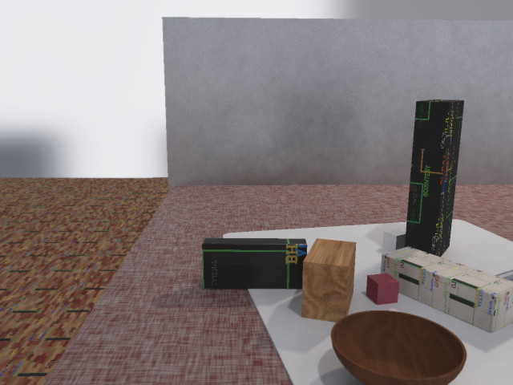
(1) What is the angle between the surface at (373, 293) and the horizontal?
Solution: 90°
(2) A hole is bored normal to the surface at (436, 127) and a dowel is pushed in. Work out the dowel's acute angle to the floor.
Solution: 0°
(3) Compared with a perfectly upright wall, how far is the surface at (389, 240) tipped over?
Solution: 0°
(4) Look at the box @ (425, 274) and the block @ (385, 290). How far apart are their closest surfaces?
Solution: 0.011 meters
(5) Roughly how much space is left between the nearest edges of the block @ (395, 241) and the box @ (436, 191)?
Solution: 0.005 meters
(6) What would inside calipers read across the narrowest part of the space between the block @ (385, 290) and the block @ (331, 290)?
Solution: 0.012 meters
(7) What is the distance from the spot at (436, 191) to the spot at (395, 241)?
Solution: 0.084 meters
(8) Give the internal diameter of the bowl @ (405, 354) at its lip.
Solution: 0.081 meters
